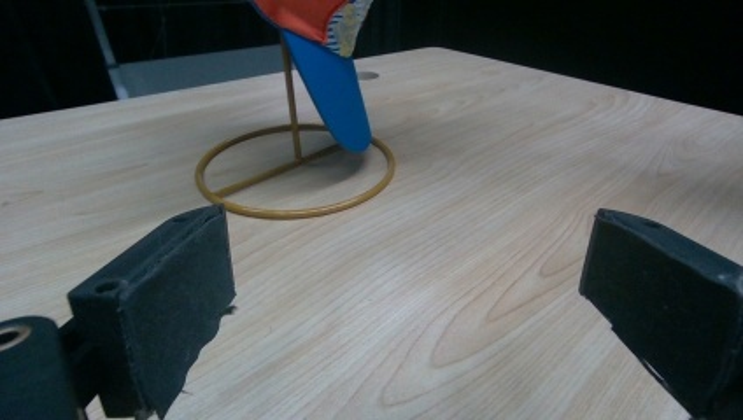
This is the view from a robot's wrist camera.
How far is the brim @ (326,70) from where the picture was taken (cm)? around 24.9 centimeters
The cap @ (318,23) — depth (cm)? around 23.6 centimeters
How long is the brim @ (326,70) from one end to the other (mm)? around 80 millimeters
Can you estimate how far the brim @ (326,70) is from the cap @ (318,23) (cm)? around 2.8 centimeters
